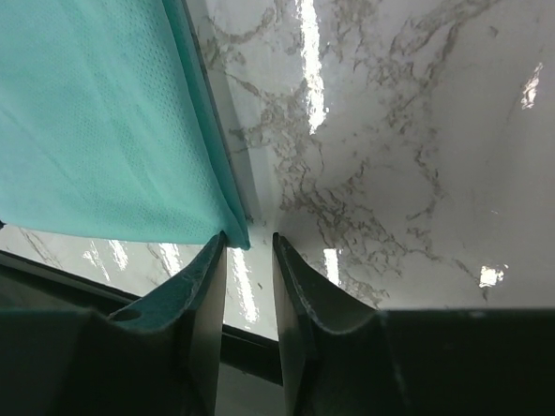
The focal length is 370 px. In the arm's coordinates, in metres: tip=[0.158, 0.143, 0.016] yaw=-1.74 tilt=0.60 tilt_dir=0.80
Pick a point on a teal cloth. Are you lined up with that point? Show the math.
Teal cloth: at (77, 107)
Going straight down, the gripper lands at: (258, 232)
Gap right in the image ~ -0.085 m
Gap up in the image ~ 0.044 m
Image right, in the arm's axes = (cos(yaw), sin(yaw)) = (cos(-1.74), sin(-1.74)) = (-0.168, -0.986)
Image up, in the arm's axes = (-sin(yaw), cos(yaw)) = (0.986, -0.168)
Move = gap right * image right + gap up * image up = -0.085 * (-0.168, -0.986) + 0.044 * (0.986, -0.168) = (0.058, 0.076) m
New position = tip + move = (0.158, 0.143) + (0.058, 0.076) = (0.216, 0.219) m
Length of the move = sqrt(0.058**2 + 0.076**2) = 0.096 m
Lined up (within 0.02 m)? 0.096 >= 0.02, so no
